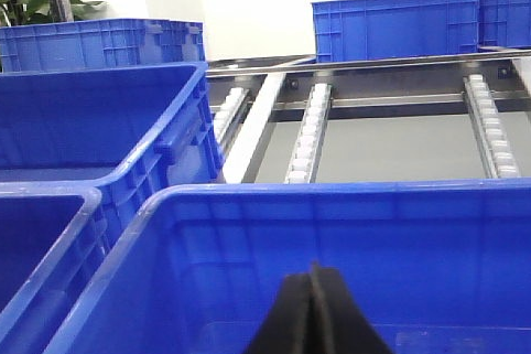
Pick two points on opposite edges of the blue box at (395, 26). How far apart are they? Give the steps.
Actual size ≈ 39.9 cm
Endpoints: (315, 32), (477, 20)
Size in pixels = √((477 - 315)² + (32 - 20)²) = 162 px
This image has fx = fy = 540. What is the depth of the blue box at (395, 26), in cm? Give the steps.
Depth = focal length × actual size / size in pixels = 540 × 39.9 / 162 = 133.0 cm
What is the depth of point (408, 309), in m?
0.502
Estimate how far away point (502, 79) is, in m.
1.044
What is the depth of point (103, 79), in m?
0.778
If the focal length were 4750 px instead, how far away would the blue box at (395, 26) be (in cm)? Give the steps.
Depth = focal length × actual size / size in pixels = 4750 × 39.9 / 162 = 1169.9 cm
